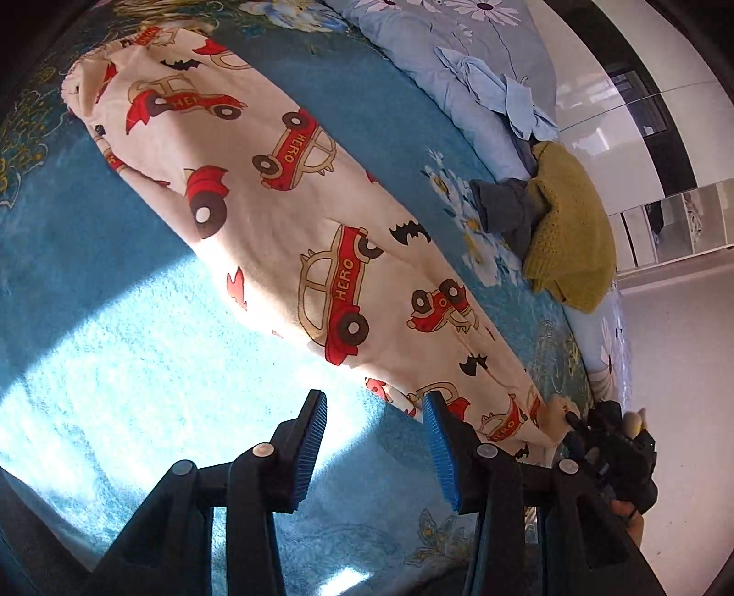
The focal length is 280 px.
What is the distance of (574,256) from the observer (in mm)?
352

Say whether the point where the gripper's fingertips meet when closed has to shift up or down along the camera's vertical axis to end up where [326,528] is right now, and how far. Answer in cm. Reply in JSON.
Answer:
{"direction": "down", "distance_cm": 10.8}

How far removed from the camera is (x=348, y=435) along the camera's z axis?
0.586ft

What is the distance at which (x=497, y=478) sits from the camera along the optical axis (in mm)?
63

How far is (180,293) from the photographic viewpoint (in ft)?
0.44

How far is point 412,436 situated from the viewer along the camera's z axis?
205 millimetres

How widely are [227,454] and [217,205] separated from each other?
0.453 ft

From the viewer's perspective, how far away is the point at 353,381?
0.618 feet

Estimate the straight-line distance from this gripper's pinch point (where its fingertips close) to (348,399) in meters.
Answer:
0.06

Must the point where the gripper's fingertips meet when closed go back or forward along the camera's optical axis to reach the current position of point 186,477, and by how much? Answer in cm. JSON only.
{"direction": "back", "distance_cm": 7.1}

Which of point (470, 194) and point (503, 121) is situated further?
point (503, 121)

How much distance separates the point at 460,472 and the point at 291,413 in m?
0.12

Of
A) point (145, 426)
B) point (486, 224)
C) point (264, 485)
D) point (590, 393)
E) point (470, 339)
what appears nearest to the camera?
point (264, 485)

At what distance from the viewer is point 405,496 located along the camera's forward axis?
0.19 metres

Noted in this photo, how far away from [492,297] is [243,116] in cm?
31.3

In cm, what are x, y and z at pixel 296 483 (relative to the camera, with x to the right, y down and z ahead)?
(-2.2, 4.7, 7.0)

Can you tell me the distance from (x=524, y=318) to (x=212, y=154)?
39.3cm

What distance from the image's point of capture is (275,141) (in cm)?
16.9

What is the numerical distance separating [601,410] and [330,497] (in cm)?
55.5

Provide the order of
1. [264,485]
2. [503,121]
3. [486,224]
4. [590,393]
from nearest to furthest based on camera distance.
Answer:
1. [264,485]
2. [486,224]
3. [503,121]
4. [590,393]

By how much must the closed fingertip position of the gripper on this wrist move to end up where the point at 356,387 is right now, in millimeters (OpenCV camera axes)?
(-11, 10, 58)

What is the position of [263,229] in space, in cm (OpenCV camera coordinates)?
(-6.4, -5.5, 15.0)

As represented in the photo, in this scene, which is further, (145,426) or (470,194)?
(470,194)

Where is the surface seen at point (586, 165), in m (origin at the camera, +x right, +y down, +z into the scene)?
(1.248, -0.919, 1.090)

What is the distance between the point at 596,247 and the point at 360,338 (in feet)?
1.55

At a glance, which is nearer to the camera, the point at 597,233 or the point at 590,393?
the point at 597,233

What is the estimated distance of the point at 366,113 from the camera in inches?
9.96
